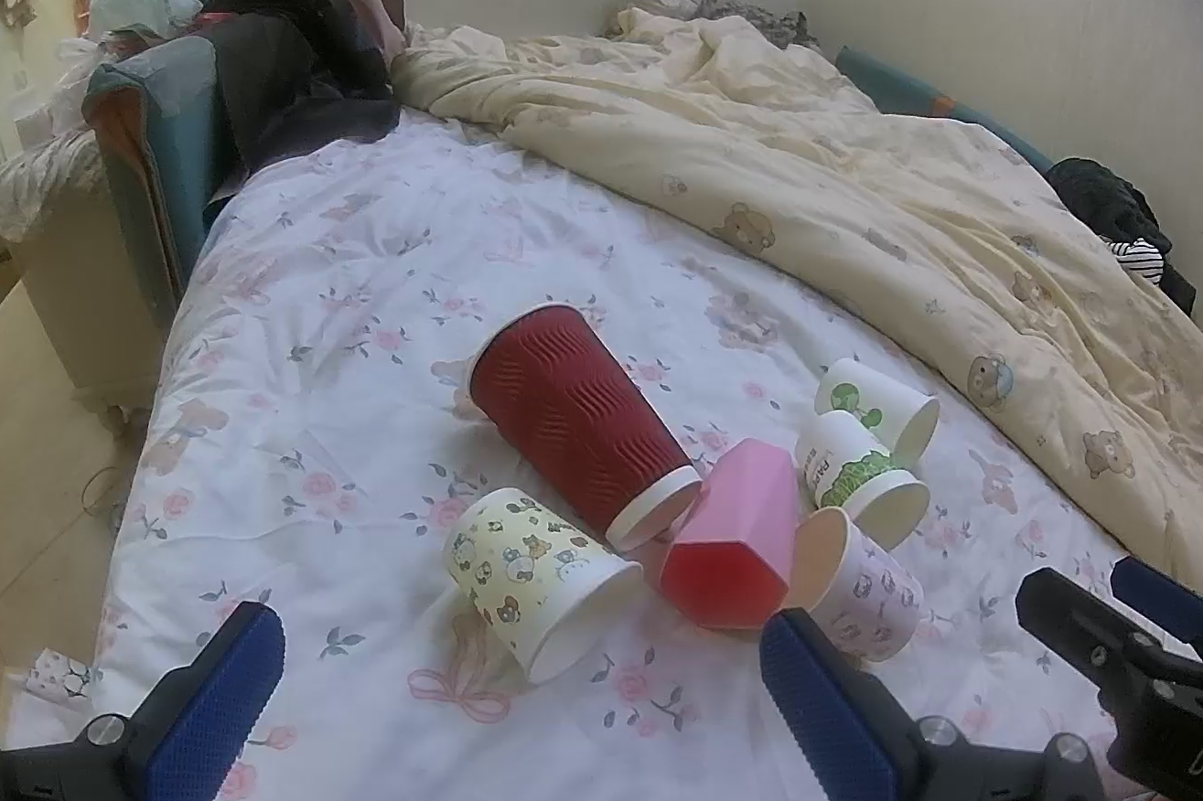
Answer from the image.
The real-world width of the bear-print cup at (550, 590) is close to 6 centimetres.
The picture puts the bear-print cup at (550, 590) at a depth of 22 centimetres.
